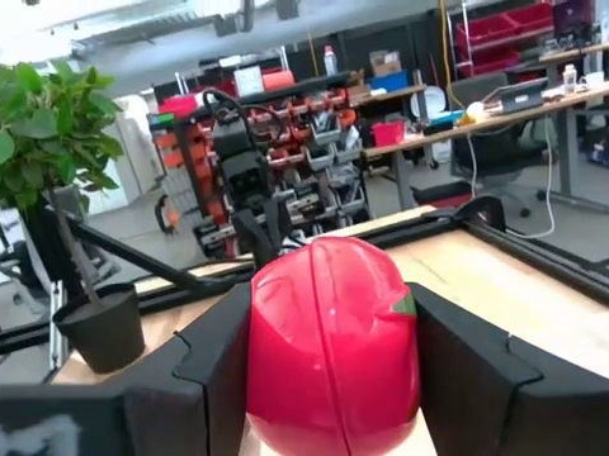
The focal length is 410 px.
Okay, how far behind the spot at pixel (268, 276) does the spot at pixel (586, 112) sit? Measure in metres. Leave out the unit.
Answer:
3.38
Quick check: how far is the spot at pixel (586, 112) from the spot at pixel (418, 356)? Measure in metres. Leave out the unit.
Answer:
4.23
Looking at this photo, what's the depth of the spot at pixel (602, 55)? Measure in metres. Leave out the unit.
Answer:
3.18
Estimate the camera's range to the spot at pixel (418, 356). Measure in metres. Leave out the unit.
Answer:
0.09
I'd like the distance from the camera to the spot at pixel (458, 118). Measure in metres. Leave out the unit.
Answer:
2.38
